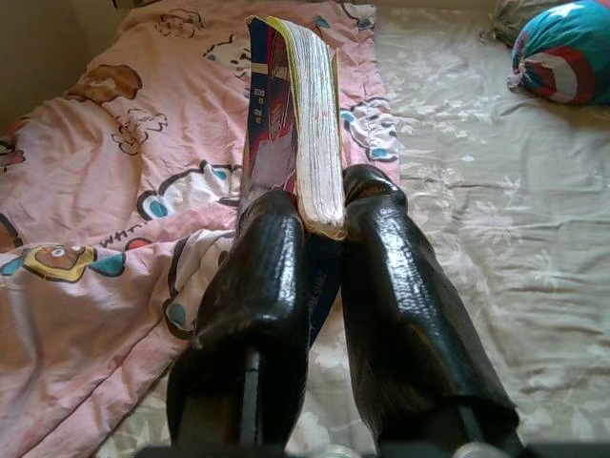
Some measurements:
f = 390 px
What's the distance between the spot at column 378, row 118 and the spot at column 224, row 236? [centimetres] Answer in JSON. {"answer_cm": 45.7}
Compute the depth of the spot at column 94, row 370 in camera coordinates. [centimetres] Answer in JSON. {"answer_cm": 38.1}
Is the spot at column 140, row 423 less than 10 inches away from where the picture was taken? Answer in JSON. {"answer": false}
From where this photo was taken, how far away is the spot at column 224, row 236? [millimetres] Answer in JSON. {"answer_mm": 411}
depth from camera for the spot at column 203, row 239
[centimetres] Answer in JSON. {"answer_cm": 41.4}
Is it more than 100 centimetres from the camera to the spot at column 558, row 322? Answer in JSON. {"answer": false}
